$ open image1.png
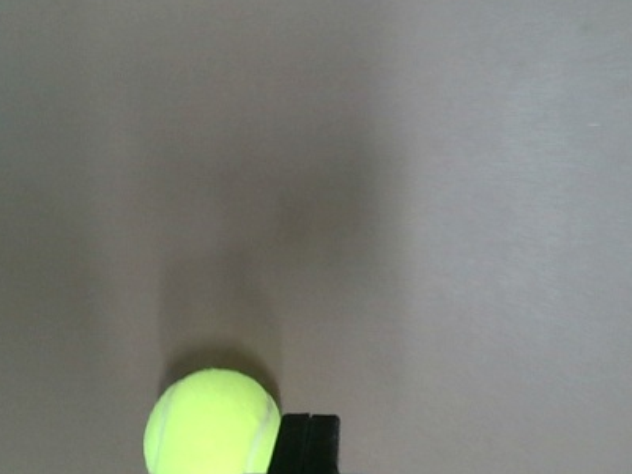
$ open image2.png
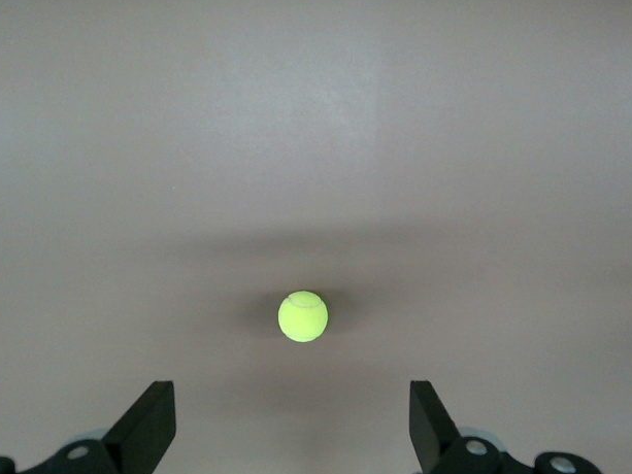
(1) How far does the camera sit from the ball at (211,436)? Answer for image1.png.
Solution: Approx. 9.7 inches.
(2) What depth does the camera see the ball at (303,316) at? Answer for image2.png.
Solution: Approx. 18.9 inches.
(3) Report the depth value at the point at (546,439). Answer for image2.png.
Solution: Approx. 23.1 inches.
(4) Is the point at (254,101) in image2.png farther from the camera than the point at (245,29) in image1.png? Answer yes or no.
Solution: Yes.
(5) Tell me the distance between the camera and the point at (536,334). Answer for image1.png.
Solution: Approx. 10.6 inches.
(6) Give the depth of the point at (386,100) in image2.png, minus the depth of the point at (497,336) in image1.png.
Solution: 8.4 inches.
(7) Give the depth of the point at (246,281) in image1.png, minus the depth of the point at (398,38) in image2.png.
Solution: -7.3 inches.
